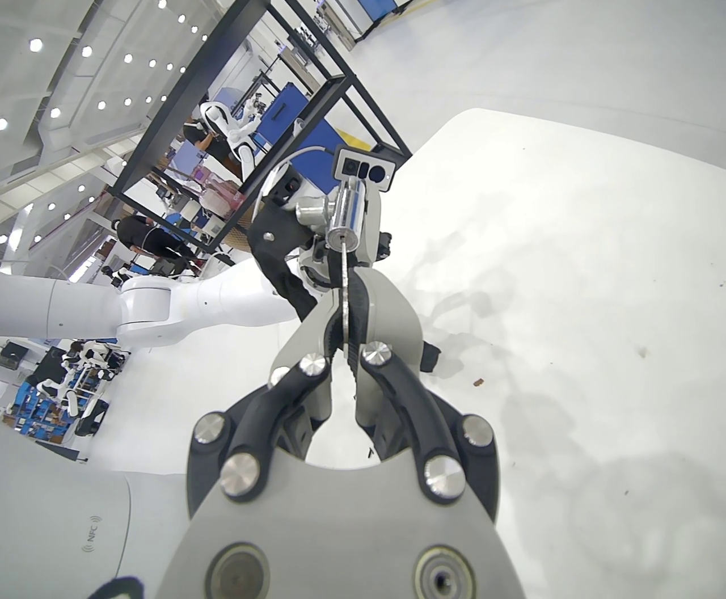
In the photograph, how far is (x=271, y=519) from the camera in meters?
0.051

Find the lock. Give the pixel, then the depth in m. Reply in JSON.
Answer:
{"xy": [343, 211], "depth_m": 0.146}

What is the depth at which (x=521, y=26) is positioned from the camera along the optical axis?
1.686 meters

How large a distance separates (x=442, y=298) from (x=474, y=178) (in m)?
0.215

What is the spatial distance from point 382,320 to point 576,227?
0.985 ft

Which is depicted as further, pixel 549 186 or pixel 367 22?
pixel 367 22

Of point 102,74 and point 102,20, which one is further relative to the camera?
point 102,74

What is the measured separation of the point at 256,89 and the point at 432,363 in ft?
15.993

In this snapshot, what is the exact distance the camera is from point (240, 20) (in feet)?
2.340

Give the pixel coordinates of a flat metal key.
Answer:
(344, 284)

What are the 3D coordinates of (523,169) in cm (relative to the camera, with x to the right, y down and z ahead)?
(23.8, -16.4, 35.9)

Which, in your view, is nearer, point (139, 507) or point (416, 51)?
point (139, 507)

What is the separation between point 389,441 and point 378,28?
246.83 inches

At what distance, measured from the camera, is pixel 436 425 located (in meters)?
0.068

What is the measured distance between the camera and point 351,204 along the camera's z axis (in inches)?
5.84

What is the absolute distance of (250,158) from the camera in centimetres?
289.8

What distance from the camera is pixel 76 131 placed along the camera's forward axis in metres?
3.997

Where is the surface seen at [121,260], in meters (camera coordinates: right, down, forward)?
(-4.099, -0.483, 4.620)

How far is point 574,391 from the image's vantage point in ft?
0.695
